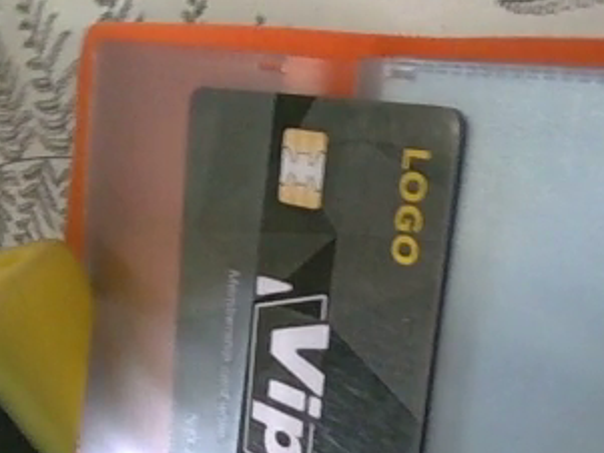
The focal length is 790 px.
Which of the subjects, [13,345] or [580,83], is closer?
[580,83]

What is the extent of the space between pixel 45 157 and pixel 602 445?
0.514 feet

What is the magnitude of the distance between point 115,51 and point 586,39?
9.2 centimetres

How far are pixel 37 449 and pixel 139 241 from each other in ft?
0.137

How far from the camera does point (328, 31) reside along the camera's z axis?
5.19 inches

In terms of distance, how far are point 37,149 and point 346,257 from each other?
0.387 feet

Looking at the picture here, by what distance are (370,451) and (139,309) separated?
5.9 cm

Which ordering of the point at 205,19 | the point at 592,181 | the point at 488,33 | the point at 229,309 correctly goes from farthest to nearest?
the point at 205,19, the point at 229,309, the point at 488,33, the point at 592,181

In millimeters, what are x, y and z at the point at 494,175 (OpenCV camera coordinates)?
(24, -6, 99)

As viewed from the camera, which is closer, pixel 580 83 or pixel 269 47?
pixel 580 83

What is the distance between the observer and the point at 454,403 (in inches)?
4.05

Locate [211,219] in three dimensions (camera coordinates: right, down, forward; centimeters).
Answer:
(-1.5, -0.1, 13.5)

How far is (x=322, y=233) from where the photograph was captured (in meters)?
0.117

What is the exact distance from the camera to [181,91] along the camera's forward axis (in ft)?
0.461

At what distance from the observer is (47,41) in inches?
7.86

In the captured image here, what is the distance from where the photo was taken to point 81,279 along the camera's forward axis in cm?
15.5

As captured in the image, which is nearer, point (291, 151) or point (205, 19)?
point (291, 151)

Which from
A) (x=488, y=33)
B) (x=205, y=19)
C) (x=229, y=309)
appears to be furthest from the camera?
(x=205, y=19)

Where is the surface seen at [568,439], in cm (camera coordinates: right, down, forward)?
(3.3, 2.6, 9.1)

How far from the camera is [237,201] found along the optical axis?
13.0 centimetres

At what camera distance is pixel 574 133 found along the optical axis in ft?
0.300

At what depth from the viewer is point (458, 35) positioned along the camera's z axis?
0.114 metres
